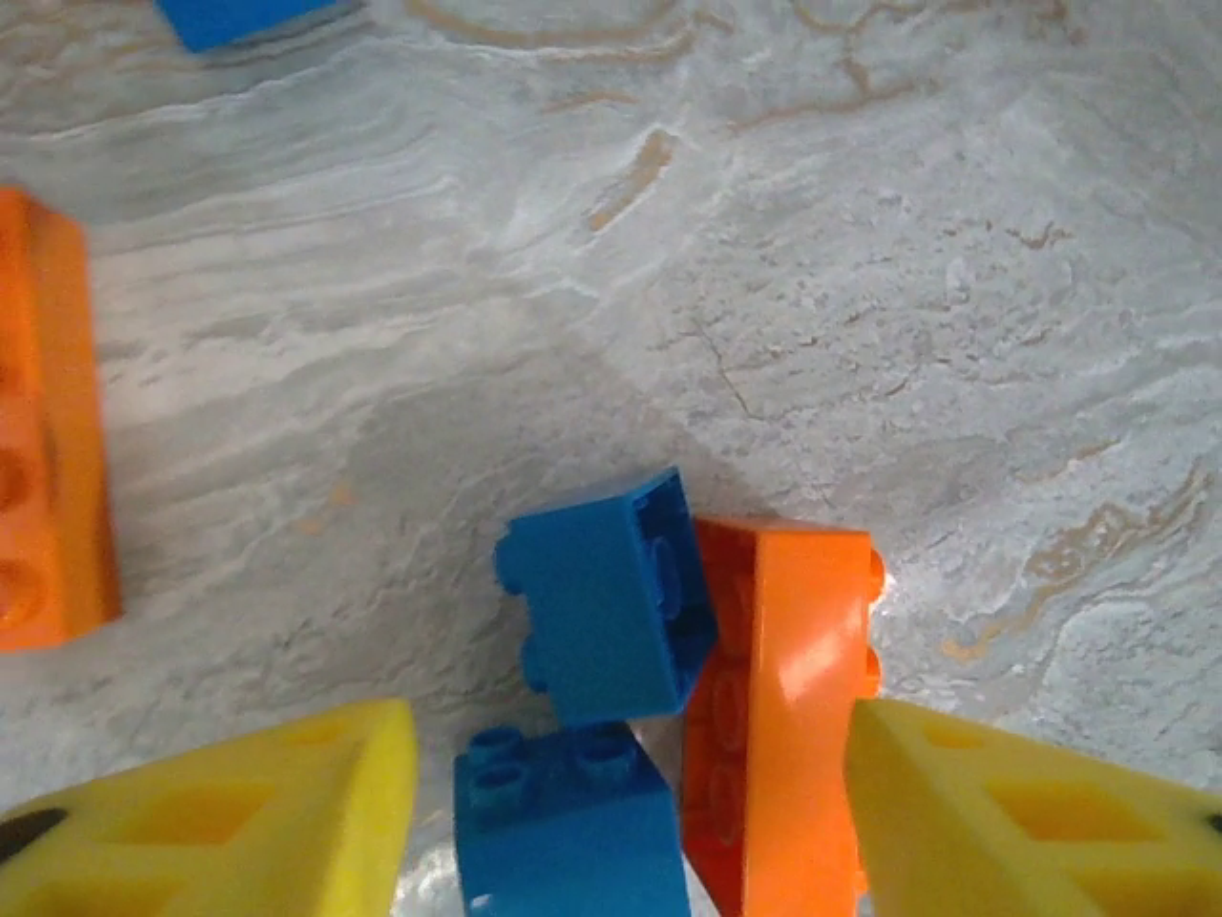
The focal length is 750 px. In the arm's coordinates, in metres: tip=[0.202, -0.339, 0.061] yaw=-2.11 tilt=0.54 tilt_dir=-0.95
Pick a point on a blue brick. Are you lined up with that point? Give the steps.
Blue brick: pixel (566, 826)
Spot straight below the gripper: (610, 712)
Offset right in the picture ≈ -0.006 m
Offset up in the picture ≈ -0.017 m
Picture right, in the arm's axes = (cos(yaw), sin(yaw)) = (cos(-2.11), sin(-2.11)) = (-0.513, -0.858)
Picture up, in the arm's axes = (-sin(yaw), cos(yaw)) = (0.858, -0.513)
Move = offset right × picture right + offset up × picture up = -0.006 × (-0.513, -0.858) + (-0.017) × (0.858, -0.513) = (-0.012, 0.014) m
Goal = tip + move = (0.202, -0.339) + (-0.012, 0.014) = (0.190, -0.325) m
Length of the move = √((-0.012)² + 0.014²) = 0.018 m
Lined up (within 0.02 m)? 0.018 < 0.02, so yes
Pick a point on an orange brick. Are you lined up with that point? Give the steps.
Orange brick: pixel (58, 549)
Spot straight below the gripper: (610, 712)
Offset right in the picture ≈ -0.077 m
Offset up in the picture ≈ 0.023 m
Picture right, in the arm's axes = (cos(yaw), sin(yaw)) = (cos(-2.11), sin(-2.11)) = (-0.513, -0.858)
Picture up, in the arm's axes = (-sin(yaw), cos(yaw)) = (0.858, -0.513)
Move = offset right × picture right + offset up × picture up = -0.077 × (-0.513, -0.858) + 0.023 × (0.858, -0.513) = (0.059, 0.054) m
Goal = tip + move = (0.202, -0.339) + (0.059, 0.054) = (0.261, -0.285) m
Length of the move = √(0.059² + 0.054²) = 0.080 m
Lined up (within 0.02 m)? 0.080 ≥ 0.02, so no
